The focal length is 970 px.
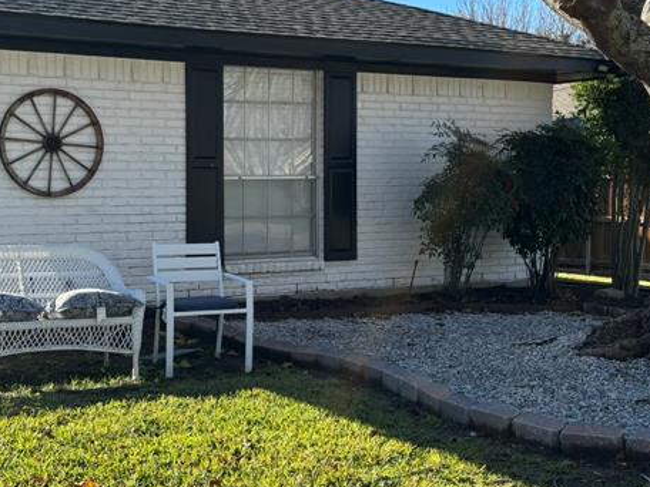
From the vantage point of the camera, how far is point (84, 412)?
5.67 m

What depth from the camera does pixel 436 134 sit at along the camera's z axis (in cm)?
1061

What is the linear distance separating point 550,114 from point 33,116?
20.8 ft

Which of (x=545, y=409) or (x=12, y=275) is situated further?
(x=12, y=275)

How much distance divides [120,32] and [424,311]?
13.1 ft

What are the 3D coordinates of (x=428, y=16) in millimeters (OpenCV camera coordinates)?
(1225, -2725, 11613)

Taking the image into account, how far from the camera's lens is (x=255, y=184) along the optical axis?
9.70m

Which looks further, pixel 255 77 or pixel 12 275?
pixel 255 77

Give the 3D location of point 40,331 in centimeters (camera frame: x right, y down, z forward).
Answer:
(-201, 62, 671)

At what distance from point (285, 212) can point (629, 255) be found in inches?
158

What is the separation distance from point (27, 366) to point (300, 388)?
211 cm

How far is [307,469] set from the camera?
4676 mm

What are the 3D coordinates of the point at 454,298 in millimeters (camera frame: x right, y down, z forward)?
(1344, 571, 10414)

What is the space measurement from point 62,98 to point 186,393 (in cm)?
333

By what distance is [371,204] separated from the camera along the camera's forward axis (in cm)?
1021

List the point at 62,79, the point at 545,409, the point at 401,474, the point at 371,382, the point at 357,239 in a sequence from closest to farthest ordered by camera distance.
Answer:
the point at 401,474 → the point at 545,409 → the point at 371,382 → the point at 62,79 → the point at 357,239

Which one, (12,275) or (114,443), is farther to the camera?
(12,275)

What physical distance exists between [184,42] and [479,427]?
454 centimetres

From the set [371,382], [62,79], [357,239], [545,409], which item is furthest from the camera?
[357,239]

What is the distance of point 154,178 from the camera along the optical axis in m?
8.86

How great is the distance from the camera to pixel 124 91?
864 centimetres

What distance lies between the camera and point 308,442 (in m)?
5.13

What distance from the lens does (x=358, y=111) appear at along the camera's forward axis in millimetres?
10042
